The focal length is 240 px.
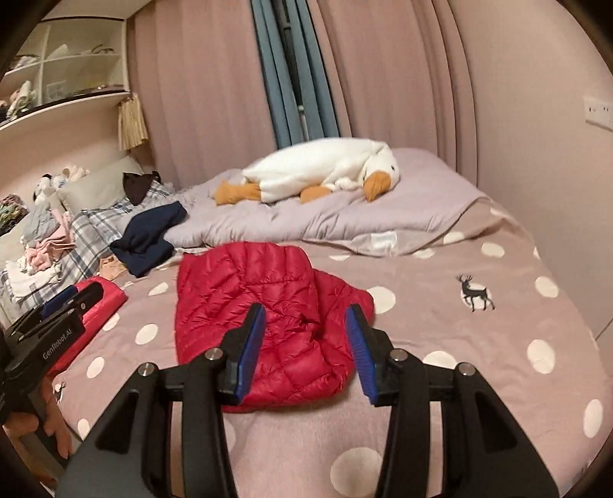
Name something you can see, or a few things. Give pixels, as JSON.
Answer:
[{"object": "red jacket", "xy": [269, 305]}]

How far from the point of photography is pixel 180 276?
42.7 centimetres

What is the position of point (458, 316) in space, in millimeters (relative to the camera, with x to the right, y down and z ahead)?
(263, 114, 339)

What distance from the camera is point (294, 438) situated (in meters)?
0.232

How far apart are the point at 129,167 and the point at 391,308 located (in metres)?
1.915

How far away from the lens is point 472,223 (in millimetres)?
512

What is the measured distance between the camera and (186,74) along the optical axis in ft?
3.697

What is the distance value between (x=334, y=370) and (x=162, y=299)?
0.521 m

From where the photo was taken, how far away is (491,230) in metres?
0.496

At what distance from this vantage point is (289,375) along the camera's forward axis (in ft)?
0.775

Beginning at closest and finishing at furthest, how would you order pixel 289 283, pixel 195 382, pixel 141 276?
pixel 195 382
pixel 289 283
pixel 141 276

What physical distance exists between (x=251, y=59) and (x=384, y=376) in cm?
159.9

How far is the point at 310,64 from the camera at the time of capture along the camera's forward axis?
102.9cm

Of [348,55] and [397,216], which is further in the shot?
[348,55]

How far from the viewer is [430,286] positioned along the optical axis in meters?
0.420

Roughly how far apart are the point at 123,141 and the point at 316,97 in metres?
1.508

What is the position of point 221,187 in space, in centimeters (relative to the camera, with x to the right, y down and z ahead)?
(-38.2, -28.4, 97.2)

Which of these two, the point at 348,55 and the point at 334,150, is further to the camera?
the point at 348,55
